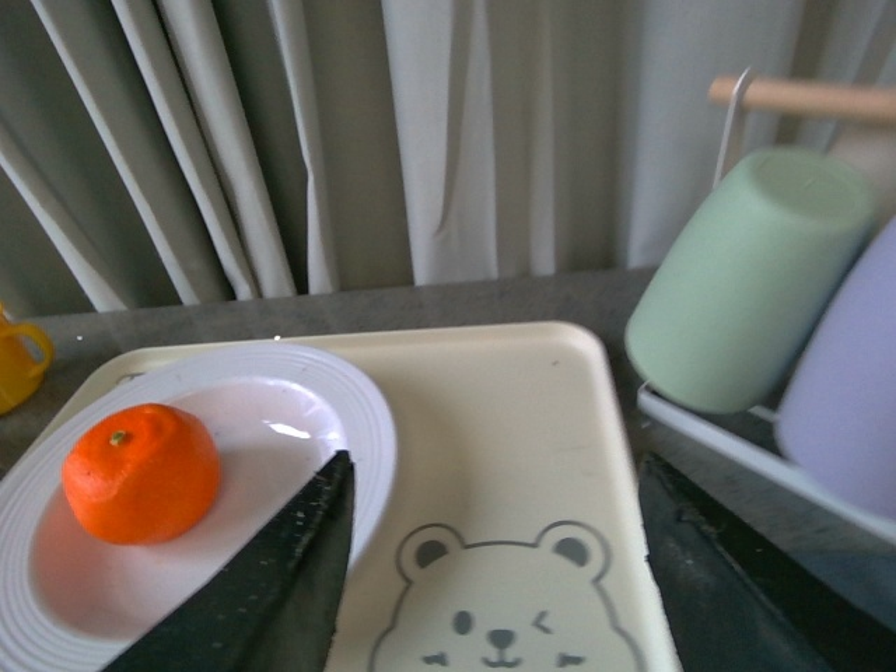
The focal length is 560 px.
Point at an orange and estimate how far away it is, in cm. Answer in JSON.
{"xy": [142, 475], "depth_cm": 27.4}
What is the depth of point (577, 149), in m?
0.42
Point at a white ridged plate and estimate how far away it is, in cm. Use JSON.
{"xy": [277, 405], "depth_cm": 36.5}
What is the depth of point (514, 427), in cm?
34.2
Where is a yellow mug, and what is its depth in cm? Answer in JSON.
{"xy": [20, 370], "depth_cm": 42.7}
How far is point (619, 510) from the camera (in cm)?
28.5
